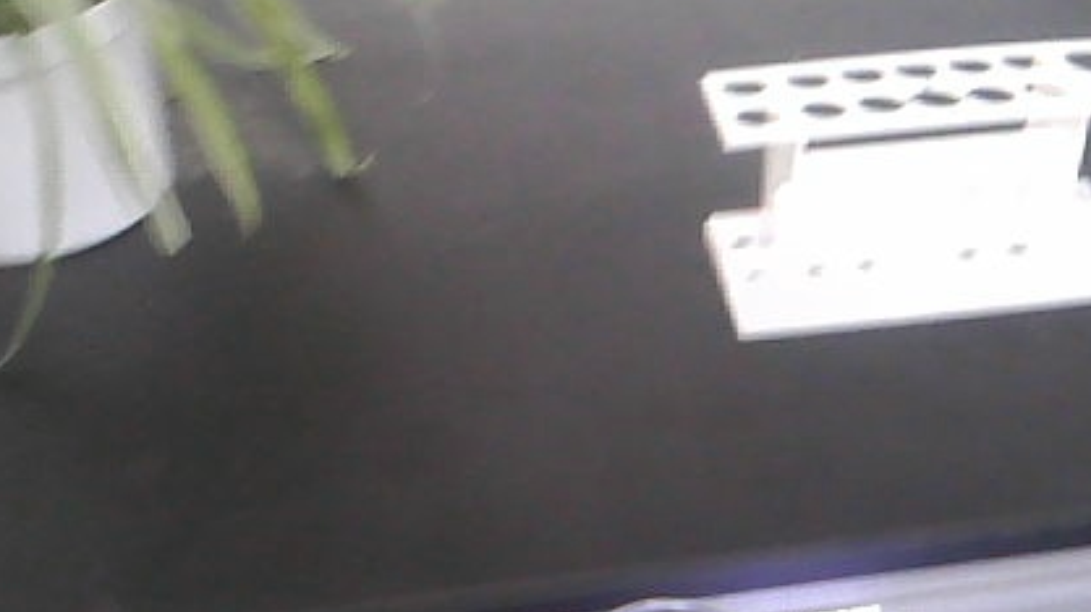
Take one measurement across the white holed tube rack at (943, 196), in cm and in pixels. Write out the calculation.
Physical size ≈ 13.8 cm
Endpoints: (928, 50), (956, 318)
Size in the image = √((956 - 928)² + (318 - 50)²) = 269 px
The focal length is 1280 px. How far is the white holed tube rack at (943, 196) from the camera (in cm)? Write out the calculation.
Distance from the camera = focal length · physical size / size in the image = 1280 · 13.8 / 269 = 65.7 cm
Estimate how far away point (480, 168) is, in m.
0.771
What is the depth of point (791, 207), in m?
0.636
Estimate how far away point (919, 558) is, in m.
0.533
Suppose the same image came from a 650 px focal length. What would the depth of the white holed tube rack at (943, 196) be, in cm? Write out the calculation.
Distance from the camera = focal length · physical size / size in the image = 650 · 13.8 / 269 = 33.3 cm
